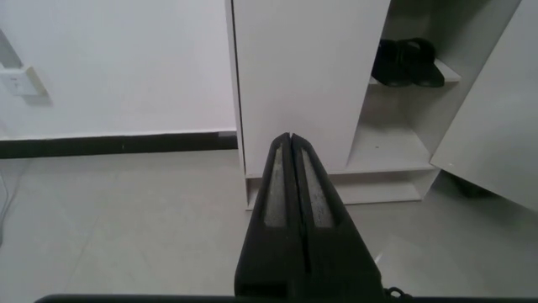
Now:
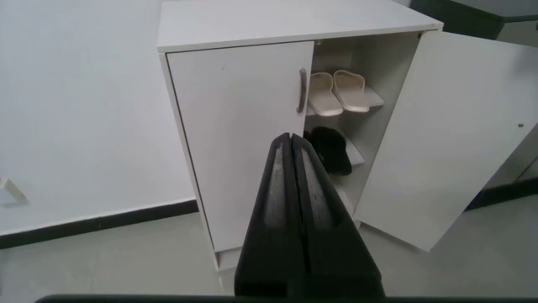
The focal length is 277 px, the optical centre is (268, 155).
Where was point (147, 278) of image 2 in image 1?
[164, 207]
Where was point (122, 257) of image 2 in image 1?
[140, 183]
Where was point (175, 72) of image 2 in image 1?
out of view
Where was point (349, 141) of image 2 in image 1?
[437, 59]
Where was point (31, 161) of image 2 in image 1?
[54, 43]
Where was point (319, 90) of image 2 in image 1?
out of view
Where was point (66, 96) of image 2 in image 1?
out of view
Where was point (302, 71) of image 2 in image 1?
out of view
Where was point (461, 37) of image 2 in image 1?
out of view
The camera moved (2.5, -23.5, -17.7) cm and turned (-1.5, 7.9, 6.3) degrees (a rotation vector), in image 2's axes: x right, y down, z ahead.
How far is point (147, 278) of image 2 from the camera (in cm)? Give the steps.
Same point in image 1: (164, 207)
Lens distortion: small
Corrected for the turn = (164, 207) rotated by (1.5, -7.9, -6.3) degrees = (125, 216)
Shift in y = 216 - 278 = -62 px
Pixels from centre = 216 - 155 = 61 px
Depth = (focal length × move down - pixels from centre × move ahead) / shift = (277 × (-23.5) - 61 × (-17.7)) / (-62) = (-6509.5 - (-1079.7)) / (-62) = -5429.8 / (-62) = 87.6 cm
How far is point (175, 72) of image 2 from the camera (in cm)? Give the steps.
Same point in image 1: out of view, so can't triangulate
Depth by eye ≈ 40.5 cm
